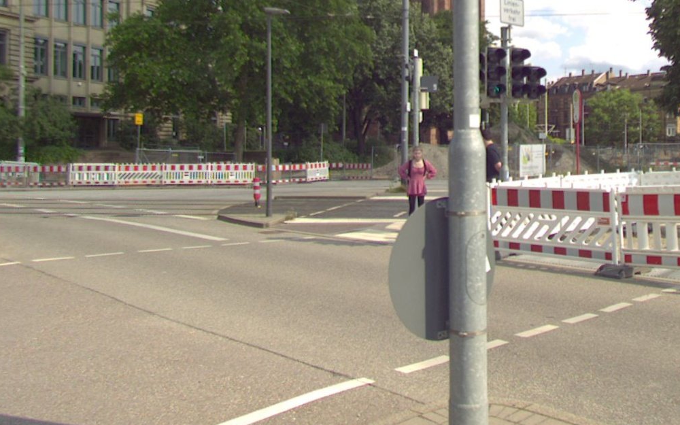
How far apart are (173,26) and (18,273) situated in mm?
44228

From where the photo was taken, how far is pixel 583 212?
8.55 meters

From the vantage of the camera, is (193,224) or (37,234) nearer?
(37,234)

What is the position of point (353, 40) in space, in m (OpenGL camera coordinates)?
(0.96, 12.08, -48.75)

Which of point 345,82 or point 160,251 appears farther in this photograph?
point 345,82

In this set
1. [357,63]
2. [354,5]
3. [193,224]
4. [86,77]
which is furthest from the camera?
[86,77]

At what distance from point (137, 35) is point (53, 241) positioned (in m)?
34.0

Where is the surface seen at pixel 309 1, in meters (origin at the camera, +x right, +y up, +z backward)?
(-2.07, 13.86, -45.81)

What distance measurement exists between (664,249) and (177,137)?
200 feet

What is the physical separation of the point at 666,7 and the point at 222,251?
39183 mm

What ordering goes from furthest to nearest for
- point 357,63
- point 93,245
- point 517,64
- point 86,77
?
point 86,77 > point 357,63 > point 93,245 > point 517,64

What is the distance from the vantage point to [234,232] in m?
15.1

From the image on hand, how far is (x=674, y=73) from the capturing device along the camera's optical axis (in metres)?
47.2

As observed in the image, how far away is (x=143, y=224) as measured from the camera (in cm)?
1721

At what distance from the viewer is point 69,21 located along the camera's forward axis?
193 ft

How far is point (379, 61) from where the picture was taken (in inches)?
2056

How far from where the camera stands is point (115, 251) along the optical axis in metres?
11.9

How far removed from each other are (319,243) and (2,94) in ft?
156

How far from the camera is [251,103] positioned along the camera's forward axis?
55682mm

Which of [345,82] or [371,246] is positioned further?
[345,82]

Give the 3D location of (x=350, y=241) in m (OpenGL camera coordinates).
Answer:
(0.23, -0.51, -13.05)

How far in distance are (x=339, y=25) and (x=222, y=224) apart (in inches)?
1397

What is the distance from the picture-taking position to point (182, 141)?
7235cm
